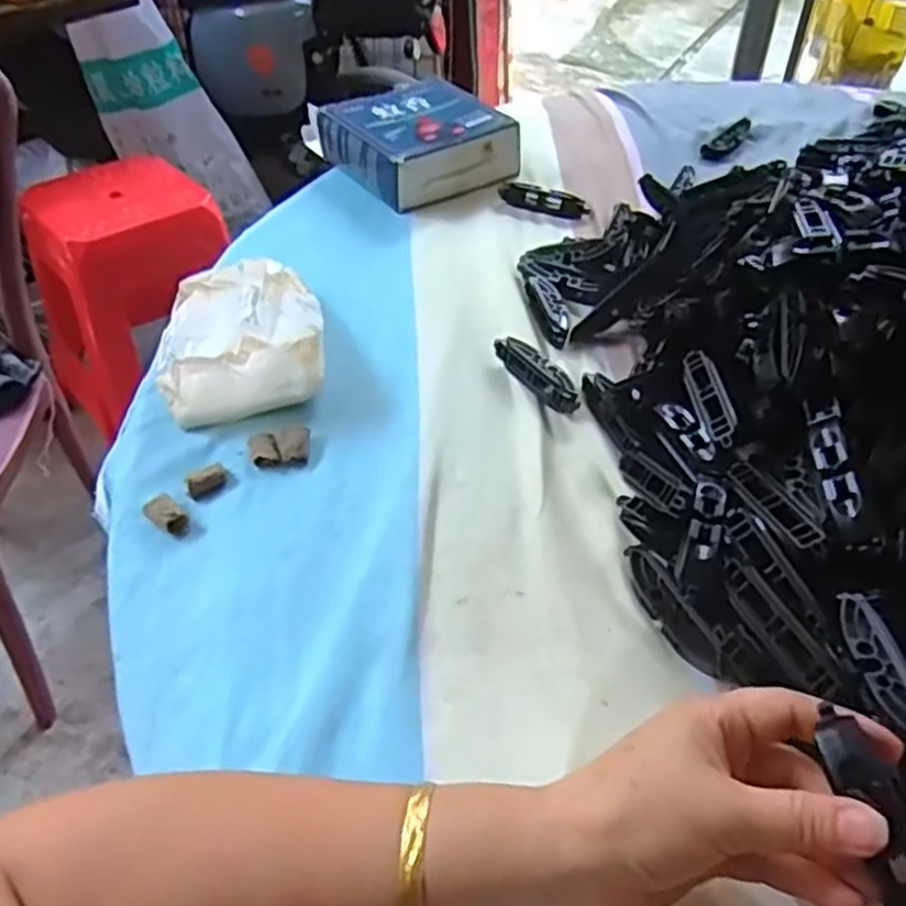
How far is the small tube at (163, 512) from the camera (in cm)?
45.3
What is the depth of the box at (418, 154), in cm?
75.5
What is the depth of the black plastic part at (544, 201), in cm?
71.7
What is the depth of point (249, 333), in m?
0.53
